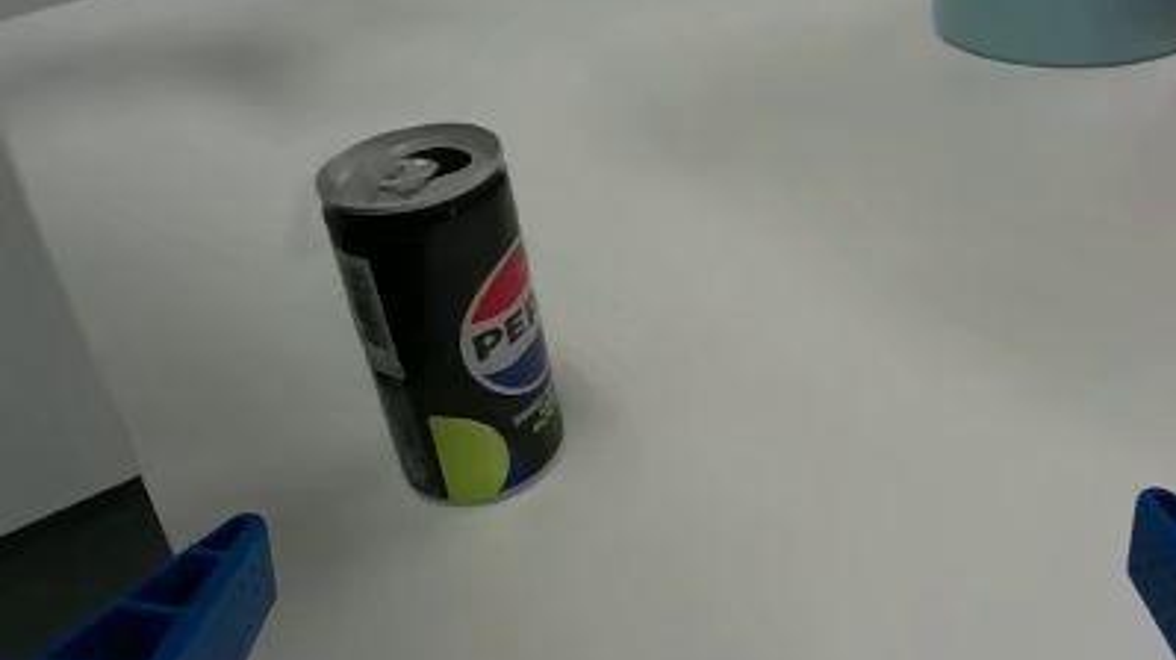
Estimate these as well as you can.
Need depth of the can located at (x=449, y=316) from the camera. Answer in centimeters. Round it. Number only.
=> 32
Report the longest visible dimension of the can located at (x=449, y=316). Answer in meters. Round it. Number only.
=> 0.11
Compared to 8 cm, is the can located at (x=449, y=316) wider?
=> no
